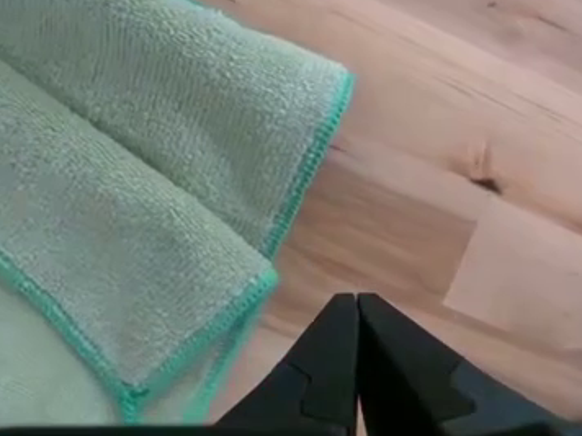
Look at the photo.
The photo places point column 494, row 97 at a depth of 7.4 inches.
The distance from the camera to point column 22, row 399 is 7.5 inches.
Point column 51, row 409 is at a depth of 7.5 inches.
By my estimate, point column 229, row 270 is 7.5 inches from the camera.
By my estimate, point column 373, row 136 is 7.4 inches from the camera.
